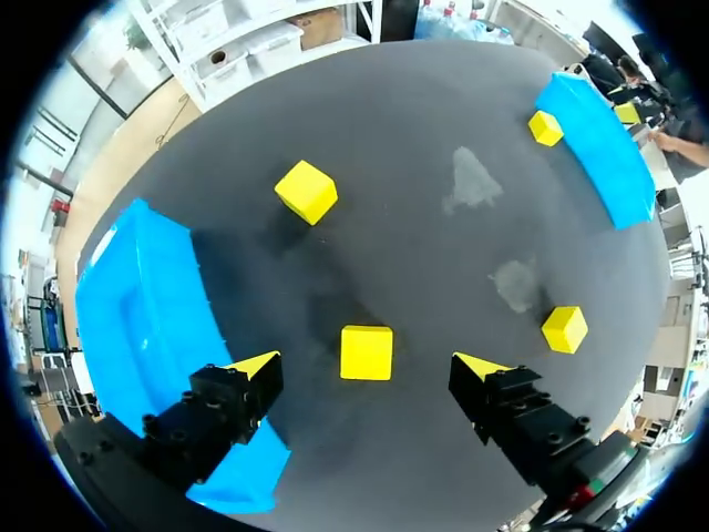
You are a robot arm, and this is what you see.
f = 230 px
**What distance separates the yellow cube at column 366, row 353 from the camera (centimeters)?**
The yellow cube at column 366, row 353 sits about 13.0 cm away.

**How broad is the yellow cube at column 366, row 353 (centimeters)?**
That'd be about 3.0 cm.

